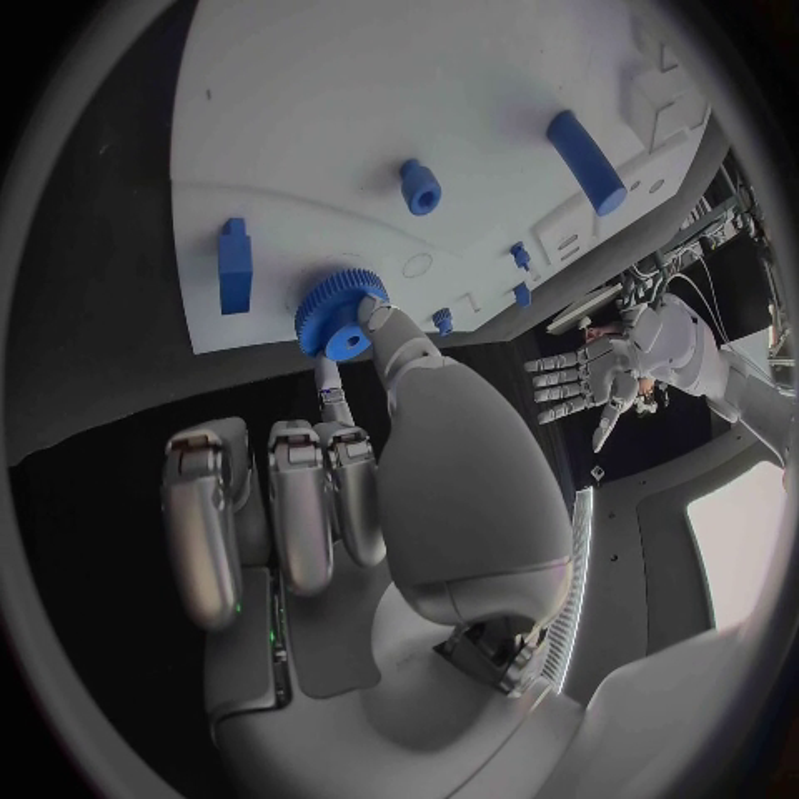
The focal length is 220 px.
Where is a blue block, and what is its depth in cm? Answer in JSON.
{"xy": [233, 242], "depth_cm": 6.4}
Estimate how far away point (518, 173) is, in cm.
8.2
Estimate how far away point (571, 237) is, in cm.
15.7
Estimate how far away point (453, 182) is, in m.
0.081
